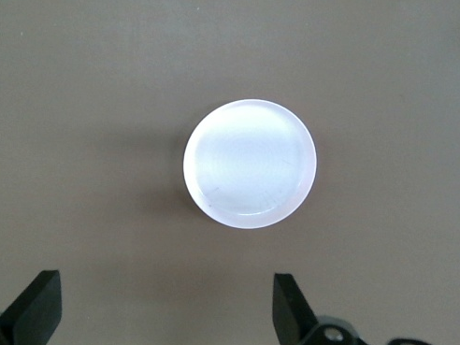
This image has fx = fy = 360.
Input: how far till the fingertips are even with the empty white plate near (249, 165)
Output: 35.9 cm
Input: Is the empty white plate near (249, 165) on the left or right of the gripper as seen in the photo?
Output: right
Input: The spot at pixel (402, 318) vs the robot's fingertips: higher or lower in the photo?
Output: lower
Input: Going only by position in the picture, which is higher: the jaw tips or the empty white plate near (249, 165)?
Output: the empty white plate near (249, 165)
